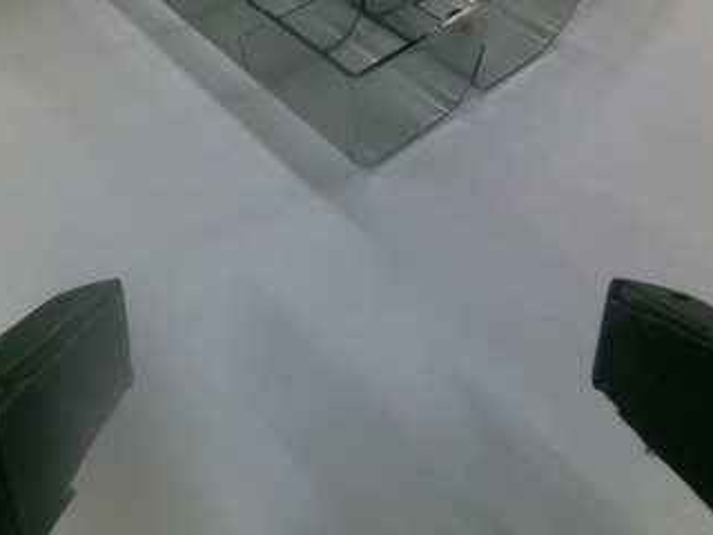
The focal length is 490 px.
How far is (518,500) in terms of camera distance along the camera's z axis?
122 millimetres

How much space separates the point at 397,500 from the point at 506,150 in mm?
124

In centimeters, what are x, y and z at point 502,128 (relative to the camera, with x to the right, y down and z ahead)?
(5.4, -5.2, 18.5)

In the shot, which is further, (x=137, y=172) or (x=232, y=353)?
(x=137, y=172)

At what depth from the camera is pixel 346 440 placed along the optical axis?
0.127 metres

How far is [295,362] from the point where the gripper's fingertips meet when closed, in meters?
0.036

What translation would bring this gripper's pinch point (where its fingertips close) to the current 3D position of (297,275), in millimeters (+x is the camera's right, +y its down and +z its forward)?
(-18, -4, 39)

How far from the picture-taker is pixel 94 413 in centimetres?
7.5

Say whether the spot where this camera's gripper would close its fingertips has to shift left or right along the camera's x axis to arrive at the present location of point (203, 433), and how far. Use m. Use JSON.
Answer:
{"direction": "left", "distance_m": 0.041}

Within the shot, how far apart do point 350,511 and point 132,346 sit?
0.077m

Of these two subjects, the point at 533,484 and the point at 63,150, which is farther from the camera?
the point at 63,150

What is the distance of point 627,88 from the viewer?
0.651 feet

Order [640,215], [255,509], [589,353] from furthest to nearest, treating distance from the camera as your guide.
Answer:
[640,215] > [589,353] > [255,509]

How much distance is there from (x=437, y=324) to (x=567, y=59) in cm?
13.6

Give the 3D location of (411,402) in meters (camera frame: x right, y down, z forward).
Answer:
(0.014, 0.036, 0.133)

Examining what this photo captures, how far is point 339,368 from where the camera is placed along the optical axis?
13.7cm

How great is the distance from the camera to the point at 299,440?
0.415 feet

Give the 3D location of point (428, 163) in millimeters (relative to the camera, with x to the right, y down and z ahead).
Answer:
(25, -37, 176)

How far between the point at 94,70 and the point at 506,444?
212 mm

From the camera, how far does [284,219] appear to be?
0.162 metres

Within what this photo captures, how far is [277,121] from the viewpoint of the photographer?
0.605 ft

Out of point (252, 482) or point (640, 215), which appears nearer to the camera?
point (252, 482)

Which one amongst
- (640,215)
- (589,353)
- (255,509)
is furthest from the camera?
(640,215)

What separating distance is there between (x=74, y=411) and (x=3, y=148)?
0.159 metres

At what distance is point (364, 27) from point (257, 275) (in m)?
0.127

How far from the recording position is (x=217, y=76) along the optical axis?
19.8 cm

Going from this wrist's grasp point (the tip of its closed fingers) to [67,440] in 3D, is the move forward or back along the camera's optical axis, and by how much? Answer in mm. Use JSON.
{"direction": "back", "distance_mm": 46}
